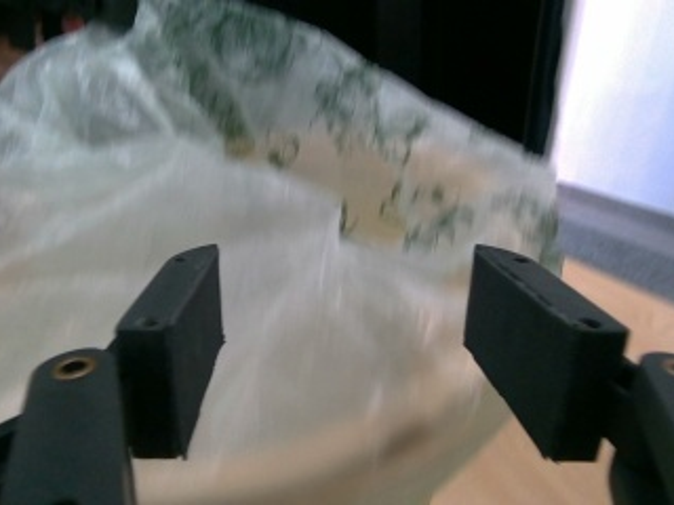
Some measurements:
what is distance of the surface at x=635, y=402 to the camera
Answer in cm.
~6.7 cm
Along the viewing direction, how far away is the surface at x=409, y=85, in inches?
~62.2 in
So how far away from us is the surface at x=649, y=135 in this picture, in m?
~1.682 m
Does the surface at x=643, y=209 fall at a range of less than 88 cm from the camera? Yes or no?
no
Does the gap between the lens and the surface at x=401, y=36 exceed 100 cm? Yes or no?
yes
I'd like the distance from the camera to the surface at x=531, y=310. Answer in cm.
~8.1 cm
